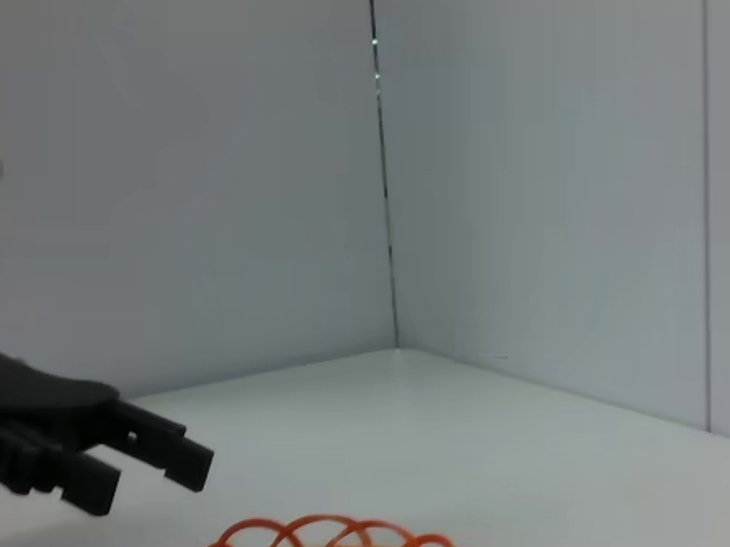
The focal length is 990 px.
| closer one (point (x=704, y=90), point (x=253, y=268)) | Point (x=704, y=90). |
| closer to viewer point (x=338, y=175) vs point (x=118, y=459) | Point (x=118, y=459). |
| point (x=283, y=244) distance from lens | 943 mm. |
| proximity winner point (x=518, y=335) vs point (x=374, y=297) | Point (x=518, y=335). |
